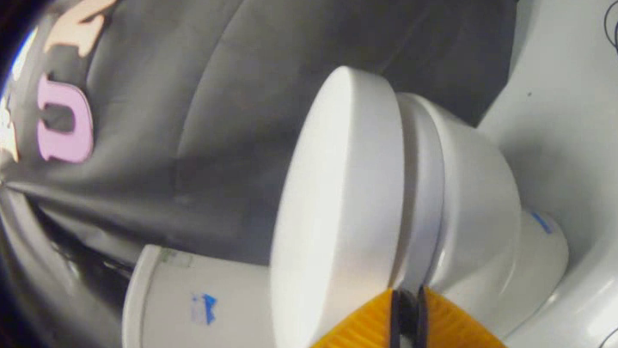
- Give the pixel coordinates of the cistern.
- <196, 319>
- how far away is point <459, 26> from the camera in this shot
In mm, please.
- 509 millimeters
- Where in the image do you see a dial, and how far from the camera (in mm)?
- dial not visible
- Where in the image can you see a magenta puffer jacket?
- can't see any magenta puffer jacket
